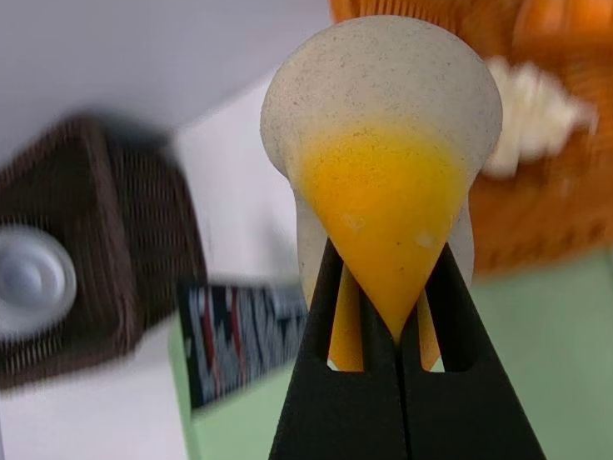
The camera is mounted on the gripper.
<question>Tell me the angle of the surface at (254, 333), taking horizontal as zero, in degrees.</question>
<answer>78</answer>
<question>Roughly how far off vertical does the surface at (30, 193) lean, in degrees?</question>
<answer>8</answer>
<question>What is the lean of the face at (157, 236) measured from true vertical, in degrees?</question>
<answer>14</answer>
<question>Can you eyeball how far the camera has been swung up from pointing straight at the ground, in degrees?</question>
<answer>39</answer>
